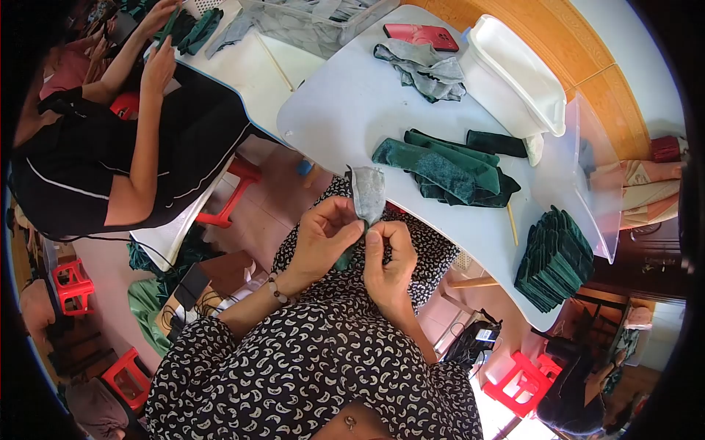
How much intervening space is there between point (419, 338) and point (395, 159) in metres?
0.297

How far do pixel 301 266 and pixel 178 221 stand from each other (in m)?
0.566

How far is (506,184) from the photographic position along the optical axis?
0.343 m

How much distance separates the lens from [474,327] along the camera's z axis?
2.395 feet

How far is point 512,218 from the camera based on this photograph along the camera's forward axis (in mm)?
365

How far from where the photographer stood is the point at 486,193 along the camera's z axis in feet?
1.118

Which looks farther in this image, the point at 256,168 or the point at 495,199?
the point at 256,168

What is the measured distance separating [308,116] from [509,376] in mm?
1791

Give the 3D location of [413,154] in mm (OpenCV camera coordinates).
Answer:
(89, -88, 316)

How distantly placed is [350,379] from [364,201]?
0.666 feet

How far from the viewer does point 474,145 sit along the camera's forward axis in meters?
0.351

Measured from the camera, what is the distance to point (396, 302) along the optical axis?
11.17 inches

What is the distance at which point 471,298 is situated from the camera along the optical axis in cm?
105.6

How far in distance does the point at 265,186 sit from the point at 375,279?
0.862 m

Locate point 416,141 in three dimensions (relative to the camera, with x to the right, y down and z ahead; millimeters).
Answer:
(99, -113, 325)

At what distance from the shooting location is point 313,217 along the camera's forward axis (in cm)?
27.4

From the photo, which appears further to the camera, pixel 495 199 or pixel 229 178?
pixel 229 178

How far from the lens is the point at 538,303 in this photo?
34.5cm

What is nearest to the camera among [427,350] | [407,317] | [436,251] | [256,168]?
[407,317]

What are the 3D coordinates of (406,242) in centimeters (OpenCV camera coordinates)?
(6.6, 3.4, 27.4)

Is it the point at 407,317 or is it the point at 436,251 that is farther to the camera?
the point at 436,251

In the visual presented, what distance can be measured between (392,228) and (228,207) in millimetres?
830

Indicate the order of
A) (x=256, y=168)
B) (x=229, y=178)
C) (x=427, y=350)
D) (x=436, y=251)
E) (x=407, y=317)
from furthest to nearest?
(x=256, y=168), (x=229, y=178), (x=436, y=251), (x=427, y=350), (x=407, y=317)
